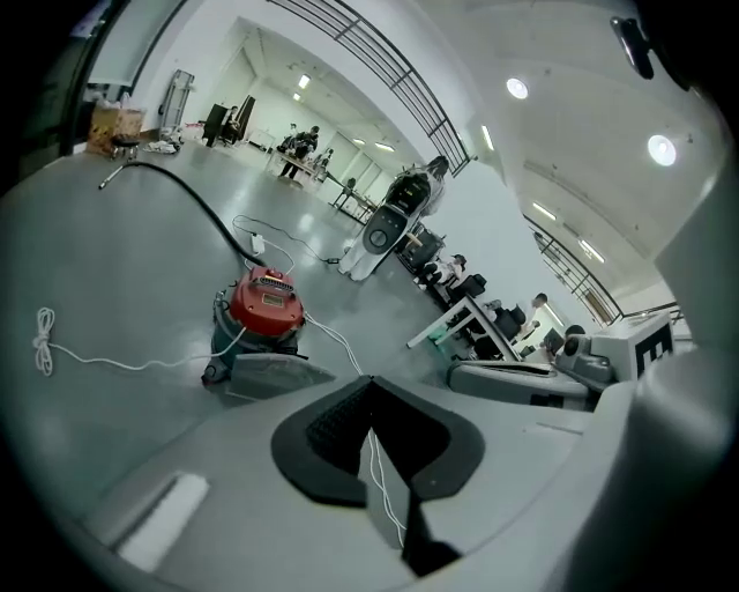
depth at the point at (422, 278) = 3.98m
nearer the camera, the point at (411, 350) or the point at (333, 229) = the point at (411, 350)
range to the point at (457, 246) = 4.15m
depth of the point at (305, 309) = 1.13m
